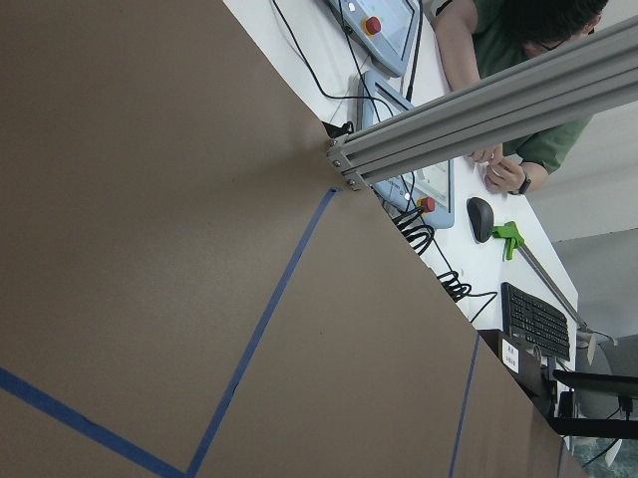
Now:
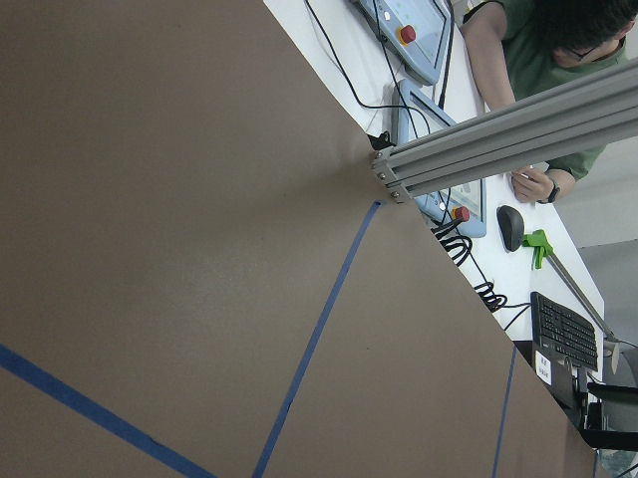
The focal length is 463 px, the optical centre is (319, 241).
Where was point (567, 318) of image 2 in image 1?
[539, 308]
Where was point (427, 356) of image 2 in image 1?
[384, 341]
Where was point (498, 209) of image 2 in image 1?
[468, 201]
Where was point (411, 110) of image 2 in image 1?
[375, 100]
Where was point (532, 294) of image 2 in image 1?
[503, 284]
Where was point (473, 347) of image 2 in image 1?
[433, 333]
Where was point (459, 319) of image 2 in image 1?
[418, 306]
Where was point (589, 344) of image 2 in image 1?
[561, 334]
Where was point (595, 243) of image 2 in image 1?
[572, 236]
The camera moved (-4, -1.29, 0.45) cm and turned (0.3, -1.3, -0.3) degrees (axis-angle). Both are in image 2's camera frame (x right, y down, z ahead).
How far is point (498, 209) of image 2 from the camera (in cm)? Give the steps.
Match in image 1: (468, 201)
Lens distortion: small
With the camera's turn undone = (468, 201) rotated by (-0.3, 1.3, 0.3) degrees = (480, 204)
Parallax in x = 480 − 498 = -18 px
Pixels from centre = 480 − 319 = 161 px
Depth = (focal length × move right − pixels from centre × move ahead) / parallax = (463 × (-4) − 161 × 0.45) / (-18) = (-1852 − 72.45) / (-18) = -1924.45 / (-18) = 106.9 cm
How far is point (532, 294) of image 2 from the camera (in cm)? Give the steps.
Match in image 1: (503, 284)
Lens distortion: small
With the camera's turn undone = (503, 284) rotated by (-0.3, 1.3, 0.3) degrees = (515, 288)
Parallax in x = 515 − 532 = -17 px
Pixels from centre = 515 − 319 = 196 px
Depth = (focal length × move right − pixels from centre × move ahead) / parallax = (463 × (-4) − 196 × 0.45) / (-17) = (-1852 − 88.2) / (-17) = -1940.2 / (-17) = 114.1 cm
